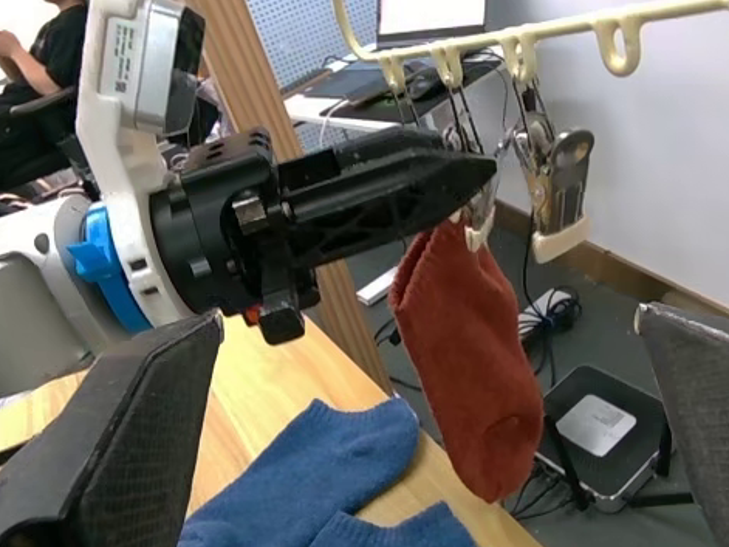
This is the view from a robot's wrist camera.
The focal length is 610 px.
The distance from the camera to the spot at pixel (107, 473) is 7 cm.
The distance between the camera and the spot at pixel (629, 448) comes out to 107 cm.
Measured in 3D, the distance from the spot at pixel (497, 425) to the spot at pixel (107, 473) is 29 cm.
